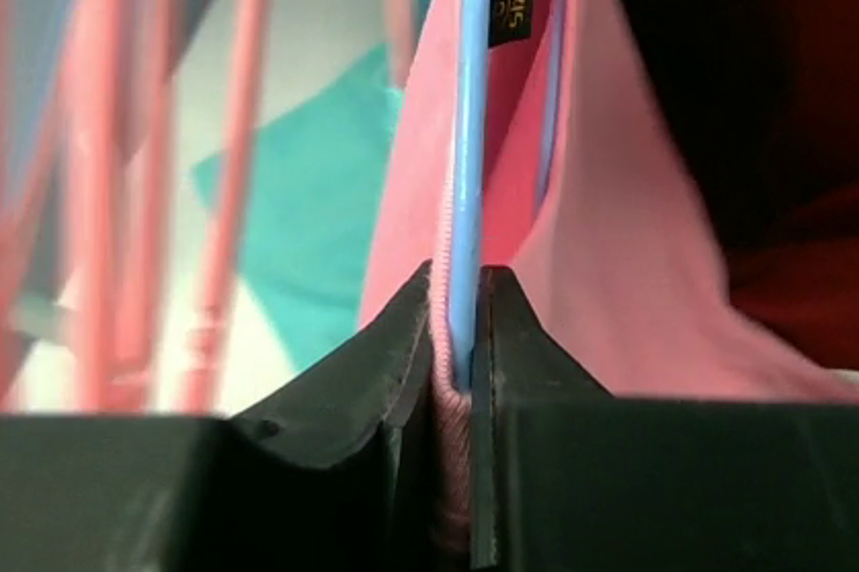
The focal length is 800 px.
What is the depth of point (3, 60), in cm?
56.0
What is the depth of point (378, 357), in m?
0.097
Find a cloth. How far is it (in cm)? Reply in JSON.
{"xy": [320, 154], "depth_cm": 62.1}
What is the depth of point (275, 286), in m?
0.582
